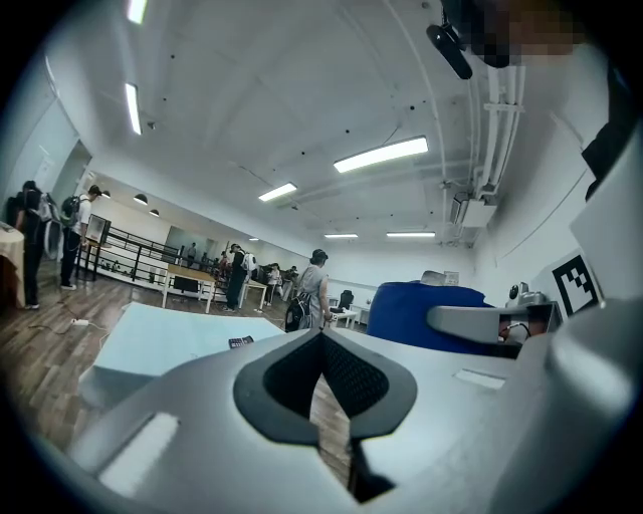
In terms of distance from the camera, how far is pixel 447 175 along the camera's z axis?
204.5cm

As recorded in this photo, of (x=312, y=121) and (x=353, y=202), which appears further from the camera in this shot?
(x=353, y=202)

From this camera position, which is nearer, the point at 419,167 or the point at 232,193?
the point at 419,167

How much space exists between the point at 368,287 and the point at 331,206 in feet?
9.732

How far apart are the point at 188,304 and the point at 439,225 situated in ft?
20.964

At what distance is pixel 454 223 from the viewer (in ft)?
7.986

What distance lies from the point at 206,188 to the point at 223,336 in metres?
4.004

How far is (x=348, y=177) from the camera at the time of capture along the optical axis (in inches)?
118.34

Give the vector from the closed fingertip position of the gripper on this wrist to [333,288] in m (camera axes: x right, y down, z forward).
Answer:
(0.506, 1.288, 5.592)

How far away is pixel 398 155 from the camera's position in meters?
1.420

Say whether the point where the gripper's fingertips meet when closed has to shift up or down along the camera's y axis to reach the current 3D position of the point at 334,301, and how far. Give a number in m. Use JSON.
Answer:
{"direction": "down", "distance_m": 1.554}

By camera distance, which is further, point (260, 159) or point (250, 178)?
point (250, 178)

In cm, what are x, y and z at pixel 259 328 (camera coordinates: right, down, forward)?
(-50.5, 63.5, 115.4)

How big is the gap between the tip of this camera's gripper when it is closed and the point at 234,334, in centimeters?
111.7

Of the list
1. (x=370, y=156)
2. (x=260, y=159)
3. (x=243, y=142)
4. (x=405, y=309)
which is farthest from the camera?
(x=260, y=159)

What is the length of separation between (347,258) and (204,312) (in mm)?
4777

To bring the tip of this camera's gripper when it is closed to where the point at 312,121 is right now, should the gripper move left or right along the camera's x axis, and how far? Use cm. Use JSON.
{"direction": "left", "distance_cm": 11.5}

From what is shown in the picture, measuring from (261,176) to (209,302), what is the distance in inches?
128.80

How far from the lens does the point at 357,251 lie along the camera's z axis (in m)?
5.588

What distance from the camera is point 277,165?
10.215 ft

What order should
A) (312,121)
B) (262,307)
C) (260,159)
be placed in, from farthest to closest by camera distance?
(262,307)
(260,159)
(312,121)

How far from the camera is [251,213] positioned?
4.311 metres

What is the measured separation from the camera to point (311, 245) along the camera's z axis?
6362mm

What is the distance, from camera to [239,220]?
4055 mm

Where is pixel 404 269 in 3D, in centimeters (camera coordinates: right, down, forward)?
(271.6, 50.9, 447.9)

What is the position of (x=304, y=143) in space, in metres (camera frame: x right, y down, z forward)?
(-0.271, -2.051, 2.434)

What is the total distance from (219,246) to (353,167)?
22.046ft
